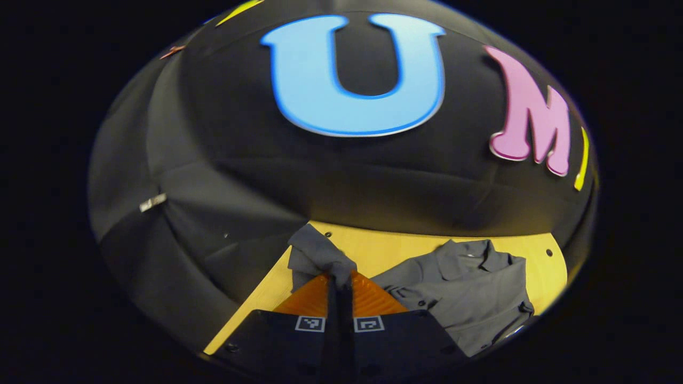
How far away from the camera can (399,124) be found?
0.24 metres

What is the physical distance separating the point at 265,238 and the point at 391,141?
541 mm

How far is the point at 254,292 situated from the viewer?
31.9 cm

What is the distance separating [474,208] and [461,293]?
24.2 cm

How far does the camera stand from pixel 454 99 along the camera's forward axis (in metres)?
0.19

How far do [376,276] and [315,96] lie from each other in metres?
0.46

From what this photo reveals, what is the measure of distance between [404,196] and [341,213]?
0.18m

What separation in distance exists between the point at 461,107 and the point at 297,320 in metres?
0.34

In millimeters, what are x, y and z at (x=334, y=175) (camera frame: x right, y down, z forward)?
(-16, -52, 365)

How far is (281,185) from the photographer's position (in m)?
0.43

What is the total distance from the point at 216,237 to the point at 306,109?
21.73 inches

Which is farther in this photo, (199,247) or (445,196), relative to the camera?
(199,247)

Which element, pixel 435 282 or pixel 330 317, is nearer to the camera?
pixel 330 317

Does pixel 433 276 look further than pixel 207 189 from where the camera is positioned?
No

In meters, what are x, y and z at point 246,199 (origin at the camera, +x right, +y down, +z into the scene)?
(-0.302, 0.010, 0.483)

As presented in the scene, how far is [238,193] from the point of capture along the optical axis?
0.47m

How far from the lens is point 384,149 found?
0.29m

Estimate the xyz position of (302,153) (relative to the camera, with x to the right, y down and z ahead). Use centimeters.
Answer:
(-8.1, -10.1, 34.1)

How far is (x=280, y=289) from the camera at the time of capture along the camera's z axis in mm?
337

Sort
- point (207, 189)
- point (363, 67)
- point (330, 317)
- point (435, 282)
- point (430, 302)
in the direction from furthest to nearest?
point (207, 189) > point (435, 282) > point (430, 302) > point (363, 67) > point (330, 317)

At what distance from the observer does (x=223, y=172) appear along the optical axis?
1.424 ft

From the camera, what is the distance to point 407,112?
8.94 inches

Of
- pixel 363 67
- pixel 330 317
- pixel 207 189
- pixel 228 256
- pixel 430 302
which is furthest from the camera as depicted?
pixel 228 256
